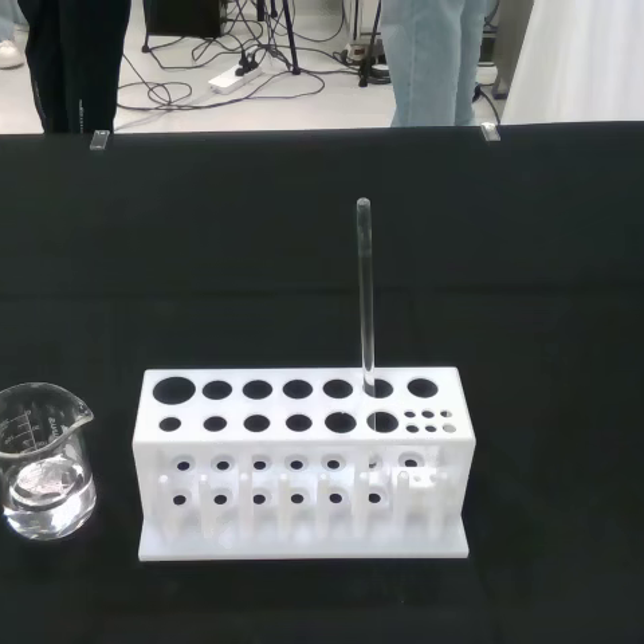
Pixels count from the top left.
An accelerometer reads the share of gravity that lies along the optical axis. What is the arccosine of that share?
50°
